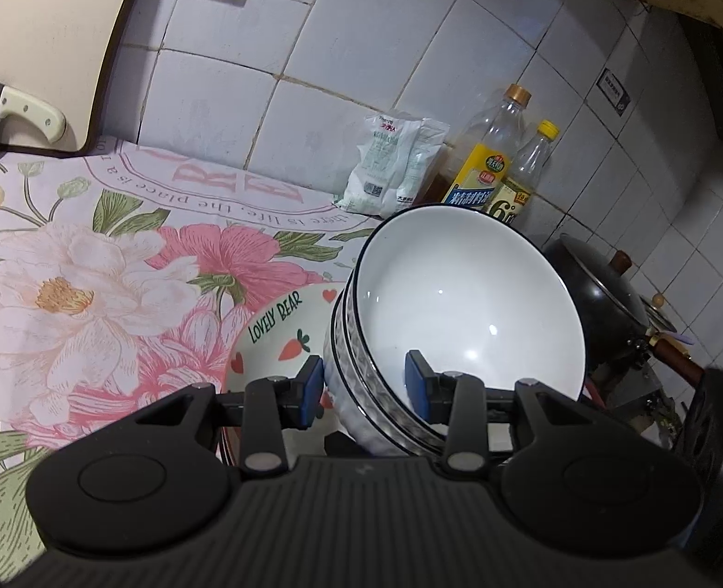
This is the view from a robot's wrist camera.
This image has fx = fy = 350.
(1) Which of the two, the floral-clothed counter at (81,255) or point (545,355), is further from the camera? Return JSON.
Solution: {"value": "floral-clothed counter at (81,255)"}
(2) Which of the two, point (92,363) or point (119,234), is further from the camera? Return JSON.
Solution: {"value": "point (119,234)"}
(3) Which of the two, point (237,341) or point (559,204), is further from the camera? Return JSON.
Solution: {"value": "point (559,204)"}
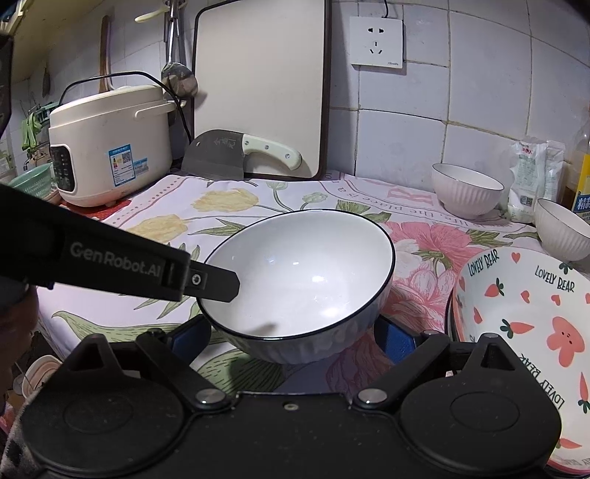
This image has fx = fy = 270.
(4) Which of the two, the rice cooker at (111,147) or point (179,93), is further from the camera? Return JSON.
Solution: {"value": "point (179,93)"}
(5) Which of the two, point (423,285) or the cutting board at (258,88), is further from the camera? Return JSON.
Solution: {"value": "cutting board at (258,88)"}
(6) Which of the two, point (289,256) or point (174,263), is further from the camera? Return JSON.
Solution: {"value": "point (289,256)"}
